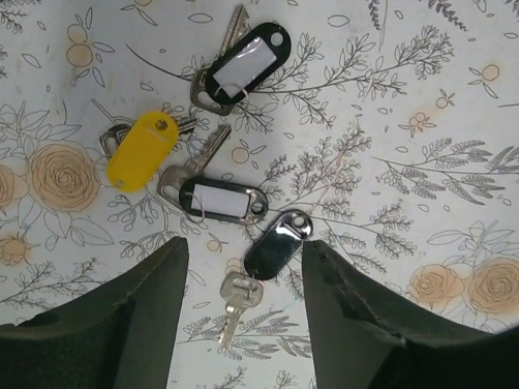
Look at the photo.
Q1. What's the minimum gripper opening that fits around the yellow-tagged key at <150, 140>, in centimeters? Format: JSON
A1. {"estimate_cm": 2.1}

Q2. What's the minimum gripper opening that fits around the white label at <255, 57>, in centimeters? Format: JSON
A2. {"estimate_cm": 1.4}

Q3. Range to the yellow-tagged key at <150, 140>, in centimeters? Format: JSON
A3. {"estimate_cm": 20.5}

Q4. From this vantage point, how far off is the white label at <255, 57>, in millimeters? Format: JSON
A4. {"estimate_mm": 195}

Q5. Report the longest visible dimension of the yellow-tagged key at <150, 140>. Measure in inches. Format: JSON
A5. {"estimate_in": 1.8}

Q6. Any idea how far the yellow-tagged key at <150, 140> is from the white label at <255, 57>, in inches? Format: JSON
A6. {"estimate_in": 2.6}

